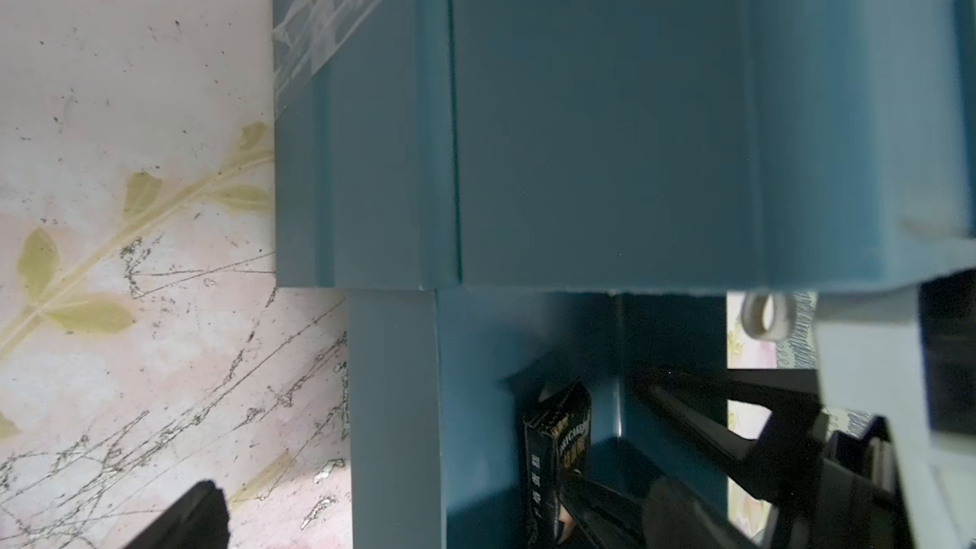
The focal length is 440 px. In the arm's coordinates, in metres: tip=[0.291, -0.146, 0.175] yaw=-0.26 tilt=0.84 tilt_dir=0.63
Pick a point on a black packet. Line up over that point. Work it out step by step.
Black packet: at (559, 416)
Where the gripper would land: (258, 403)
Error right in the picture ≈ 0.114 m
Error up in the picture ≈ -0.005 m
Picture right, in the arm's axes = (cos(yaw), sin(yaw)) = (cos(-0.26), sin(-0.26)) = (0.966, -0.257)
Picture up, in the arm's axes = (-sin(yaw), cos(yaw)) = (0.257, 0.966)
Move = error right · picture right + error up · picture up = 0.114 · (0.966, -0.257) + (-0.005) · (0.257, 0.966) = (0.109, -0.034) m
Target = tip + move = (0.291, -0.146) + (0.109, -0.034) = (0.400, -0.180) m
Distance to move = √(0.109² + (-0.034)²) = 0.114 m
Lined up already (within 0.02 m)? 0.114 ≥ 0.02, so no
